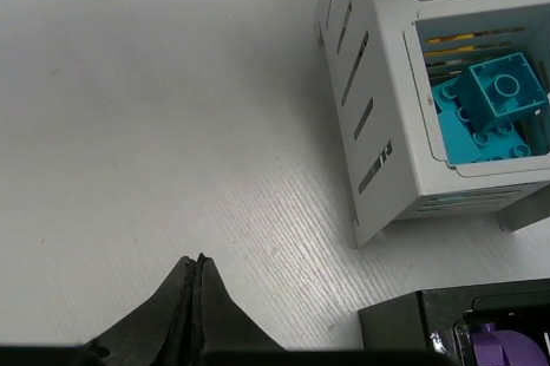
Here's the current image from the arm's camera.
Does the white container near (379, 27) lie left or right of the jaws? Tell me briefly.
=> Right, I think.
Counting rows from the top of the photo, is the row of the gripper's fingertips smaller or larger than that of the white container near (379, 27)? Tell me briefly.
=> The row number is larger for the gripper's fingertips.
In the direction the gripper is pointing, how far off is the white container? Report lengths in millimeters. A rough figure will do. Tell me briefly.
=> That'd be 130mm.
